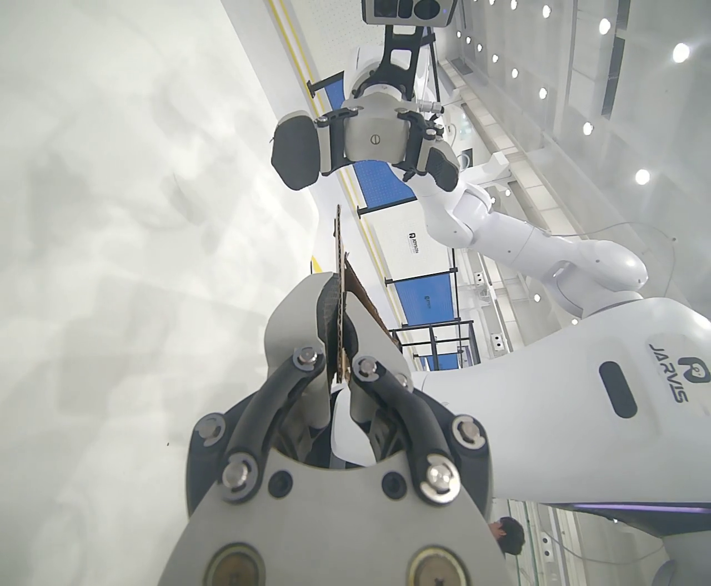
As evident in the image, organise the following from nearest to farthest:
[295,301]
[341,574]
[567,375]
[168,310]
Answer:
[341,574]
[295,301]
[168,310]
[567,375]

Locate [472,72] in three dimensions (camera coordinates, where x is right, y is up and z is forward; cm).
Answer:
(289.0, 492.0, 547.4)

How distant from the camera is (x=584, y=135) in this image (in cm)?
376.3

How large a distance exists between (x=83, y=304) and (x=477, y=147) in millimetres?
6899

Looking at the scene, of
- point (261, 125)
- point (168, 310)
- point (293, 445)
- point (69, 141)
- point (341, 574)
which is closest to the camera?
point (341, 574)

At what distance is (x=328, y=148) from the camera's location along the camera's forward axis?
0.759 feet

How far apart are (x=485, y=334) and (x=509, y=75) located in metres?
4.991

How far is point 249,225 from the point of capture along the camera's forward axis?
1.323 feet

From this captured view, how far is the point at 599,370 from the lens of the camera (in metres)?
0.320

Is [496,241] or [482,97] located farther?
[482,97]

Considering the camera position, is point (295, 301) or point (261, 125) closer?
point (295, 301)

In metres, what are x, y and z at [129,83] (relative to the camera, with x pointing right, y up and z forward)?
(-0.206, 0.210, 0.238)

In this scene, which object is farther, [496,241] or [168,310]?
[496,241]

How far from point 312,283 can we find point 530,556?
6.577 metres

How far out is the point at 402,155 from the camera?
0.240m

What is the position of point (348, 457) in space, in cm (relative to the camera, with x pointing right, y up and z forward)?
(1.6, -30.1, 49.4)

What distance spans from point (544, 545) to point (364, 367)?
6471mm

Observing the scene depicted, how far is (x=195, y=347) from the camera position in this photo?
282mm

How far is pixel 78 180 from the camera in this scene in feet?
0.632

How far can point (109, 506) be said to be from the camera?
0.587 ft

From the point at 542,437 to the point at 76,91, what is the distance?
61.8 cm

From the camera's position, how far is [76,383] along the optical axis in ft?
0.578

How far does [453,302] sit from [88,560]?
474.6 cm
